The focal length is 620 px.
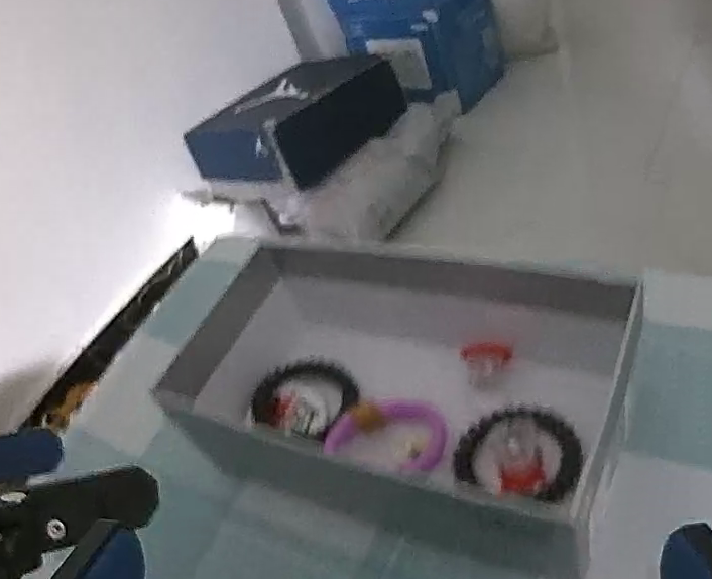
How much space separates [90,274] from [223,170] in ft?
1.010

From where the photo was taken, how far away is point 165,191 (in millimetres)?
1150

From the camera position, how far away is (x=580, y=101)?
1.293m

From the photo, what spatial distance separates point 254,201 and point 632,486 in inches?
39.58

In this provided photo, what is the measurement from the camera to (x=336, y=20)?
1.427 m

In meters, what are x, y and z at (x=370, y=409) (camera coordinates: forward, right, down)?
(0.270, 0.006, 0.052)

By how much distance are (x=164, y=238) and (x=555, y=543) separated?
1.101 meters

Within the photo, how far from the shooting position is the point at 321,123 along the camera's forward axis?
1.051 meters

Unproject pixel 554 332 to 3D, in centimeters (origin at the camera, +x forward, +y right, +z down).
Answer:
(24.9, 8.2, 1.7)

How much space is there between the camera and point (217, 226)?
1.119 m

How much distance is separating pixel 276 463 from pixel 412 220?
0.928 meters

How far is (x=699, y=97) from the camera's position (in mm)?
1182

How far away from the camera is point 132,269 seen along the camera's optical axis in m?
1.121

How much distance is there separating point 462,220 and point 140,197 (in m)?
0.593

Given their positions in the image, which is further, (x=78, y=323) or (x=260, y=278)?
(x=78, y=323)

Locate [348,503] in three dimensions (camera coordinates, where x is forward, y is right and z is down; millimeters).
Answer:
(235, -4, 84)

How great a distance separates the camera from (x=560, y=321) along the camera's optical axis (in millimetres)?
243

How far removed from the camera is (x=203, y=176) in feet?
3.839

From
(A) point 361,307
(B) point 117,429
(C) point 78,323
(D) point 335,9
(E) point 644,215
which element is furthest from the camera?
(D) point 335,9

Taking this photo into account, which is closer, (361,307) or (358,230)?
(361,307)

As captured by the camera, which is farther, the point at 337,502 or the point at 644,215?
the point at 644,215

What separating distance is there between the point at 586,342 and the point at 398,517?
10.4 cm

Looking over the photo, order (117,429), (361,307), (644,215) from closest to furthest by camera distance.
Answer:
(361,307) → (117,429) → (644,215)
